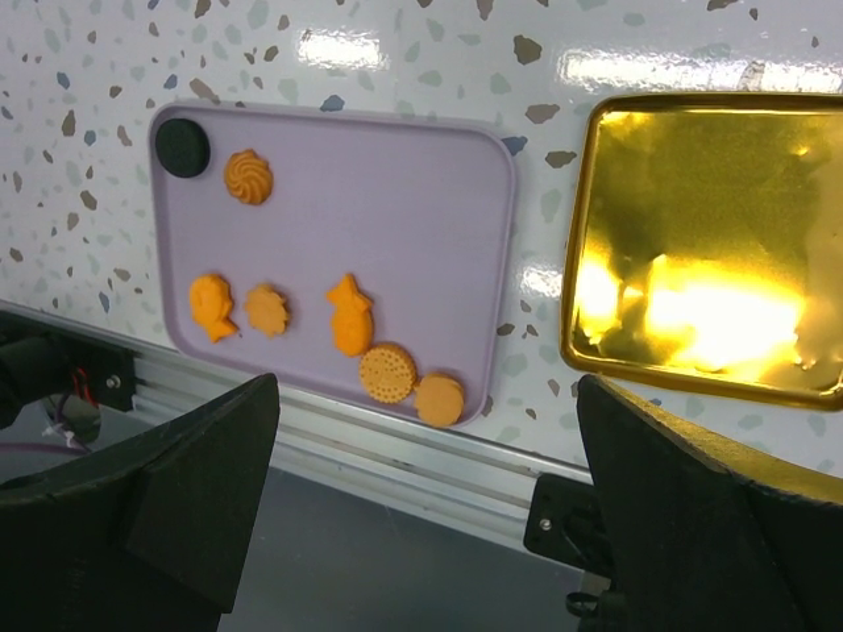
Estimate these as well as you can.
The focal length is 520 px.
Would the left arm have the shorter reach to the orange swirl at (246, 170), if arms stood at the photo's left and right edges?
yes

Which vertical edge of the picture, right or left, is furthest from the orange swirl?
right

